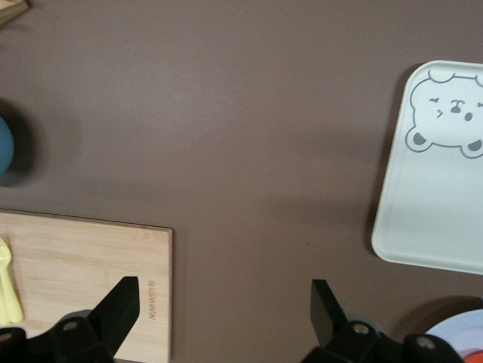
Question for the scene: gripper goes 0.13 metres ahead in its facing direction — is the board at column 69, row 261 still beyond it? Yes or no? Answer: Yes
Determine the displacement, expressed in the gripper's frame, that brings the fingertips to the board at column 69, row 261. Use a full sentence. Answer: It's 0.264 metres left, 0.083 metres down and 0.285 metres forward in the gripper's frame.
